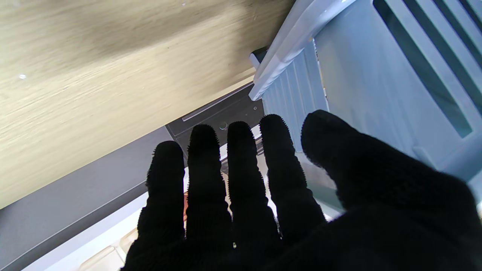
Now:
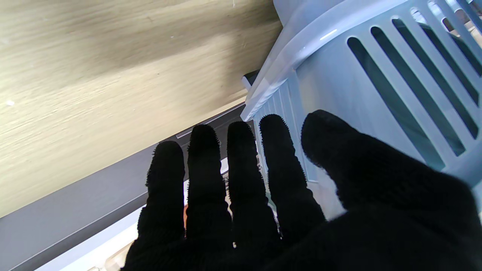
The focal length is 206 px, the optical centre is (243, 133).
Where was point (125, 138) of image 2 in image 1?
[134, 119]
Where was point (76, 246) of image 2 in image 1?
[91, 226]
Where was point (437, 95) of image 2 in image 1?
[467, 59]
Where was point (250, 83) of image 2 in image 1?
[259, 61]
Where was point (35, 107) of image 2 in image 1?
[46, 82]
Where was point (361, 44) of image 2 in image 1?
[387, 6]
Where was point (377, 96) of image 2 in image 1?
[403, 60]
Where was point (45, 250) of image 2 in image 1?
[62, 230]
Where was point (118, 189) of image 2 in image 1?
[128, 172]
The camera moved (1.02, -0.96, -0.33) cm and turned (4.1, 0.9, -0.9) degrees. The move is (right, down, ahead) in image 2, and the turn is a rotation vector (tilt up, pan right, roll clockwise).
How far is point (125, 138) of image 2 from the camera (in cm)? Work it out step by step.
Same point in image 1: (134, 119)
Lens distortion: small
With the camera's turn undone = (134, 119) rotated by (-4.1, -0.9, 0.9) degrees = (130, 132)
Parallax in y = 132 − 138 = -6 px, too small to triangulate
Depth by eye ≈ 32.8 cm
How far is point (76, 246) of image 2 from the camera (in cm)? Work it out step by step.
Same point in image 1: (91, 226)
Lens distortion: small
With the camera's turn undone = (91, 226) rotated by (-4.1, -0.9, 0.9) degrees = (79, 243)
Parallax in x = 79 − 76 = 3 px, too small to triangulate
Depth by eye ≈ 45.0 cm
